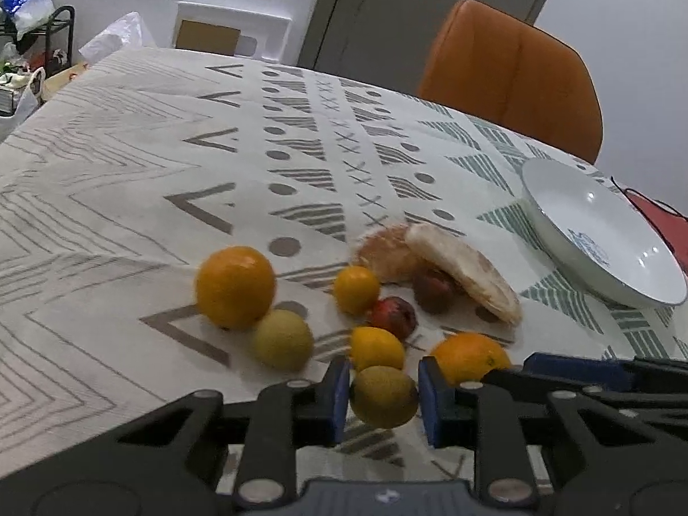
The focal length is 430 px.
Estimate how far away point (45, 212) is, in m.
0.18
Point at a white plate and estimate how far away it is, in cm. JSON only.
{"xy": [591, 231], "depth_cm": 41.1}
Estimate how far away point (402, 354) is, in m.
0.20
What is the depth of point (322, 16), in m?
1.42
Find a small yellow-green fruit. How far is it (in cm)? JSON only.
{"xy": [383, 393], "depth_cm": 12.9}
